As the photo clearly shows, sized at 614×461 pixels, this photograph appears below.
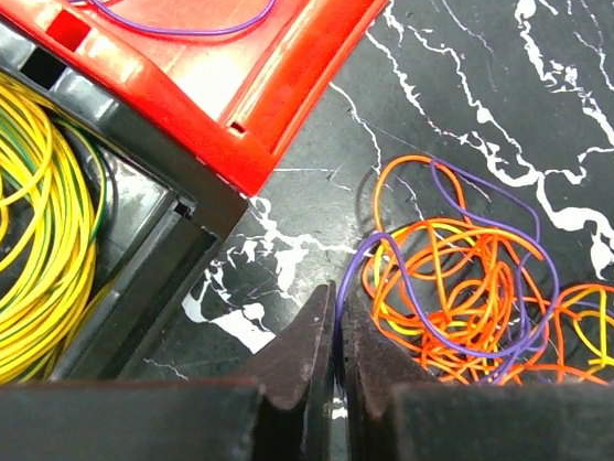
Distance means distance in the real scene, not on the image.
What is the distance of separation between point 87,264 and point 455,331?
152 millimetres

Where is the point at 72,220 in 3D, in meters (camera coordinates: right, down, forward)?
(-0.078, -0.003, 0.164)

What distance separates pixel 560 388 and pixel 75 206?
16.4 centimetres

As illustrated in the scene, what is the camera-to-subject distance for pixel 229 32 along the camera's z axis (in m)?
0.185

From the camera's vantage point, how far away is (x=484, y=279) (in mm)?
212

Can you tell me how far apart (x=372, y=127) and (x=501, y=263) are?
0.085 meters

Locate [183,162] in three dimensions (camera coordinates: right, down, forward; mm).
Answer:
(-33, -18, 132)

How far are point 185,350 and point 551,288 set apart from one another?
0.172m

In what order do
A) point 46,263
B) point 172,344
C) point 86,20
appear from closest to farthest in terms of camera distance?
1. point 86,20
2. point 46,263
3. point 172,344

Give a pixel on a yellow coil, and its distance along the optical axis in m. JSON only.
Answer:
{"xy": [18, 190], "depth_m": 0.173}

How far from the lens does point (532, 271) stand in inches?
8.79

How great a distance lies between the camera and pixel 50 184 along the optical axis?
164 millimetres

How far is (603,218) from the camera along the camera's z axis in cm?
23.1

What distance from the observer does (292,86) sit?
6.17 inches

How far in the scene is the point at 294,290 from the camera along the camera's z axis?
7.89 inches

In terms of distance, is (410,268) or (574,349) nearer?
(410,268)

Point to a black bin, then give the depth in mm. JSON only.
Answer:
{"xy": [150, 289], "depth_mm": 153}

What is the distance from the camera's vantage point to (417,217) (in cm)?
21.0

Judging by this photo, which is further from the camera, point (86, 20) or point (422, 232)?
point (422, 232)
